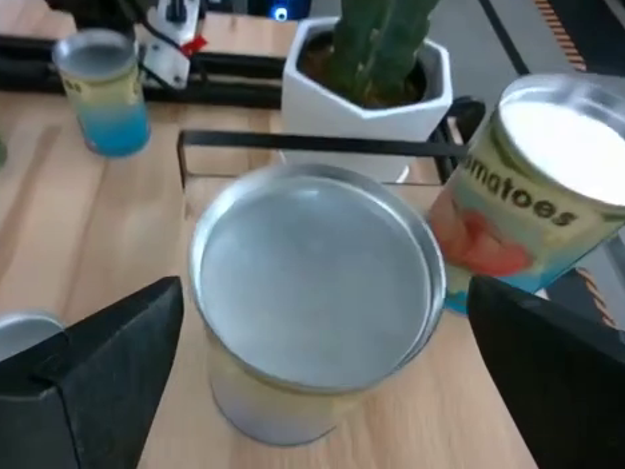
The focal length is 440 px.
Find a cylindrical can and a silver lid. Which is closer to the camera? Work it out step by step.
Cylindrical can: pixel (569, 167), depth ≈ 15.1 cm
Silver lid: pixel (94, 55), depth ≈ 37.6 cm
Compare the depths: 15.1 < 37.6
Closer: cylindrical can
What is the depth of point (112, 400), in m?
0.073
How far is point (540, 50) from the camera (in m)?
2.150
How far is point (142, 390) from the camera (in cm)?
8.3
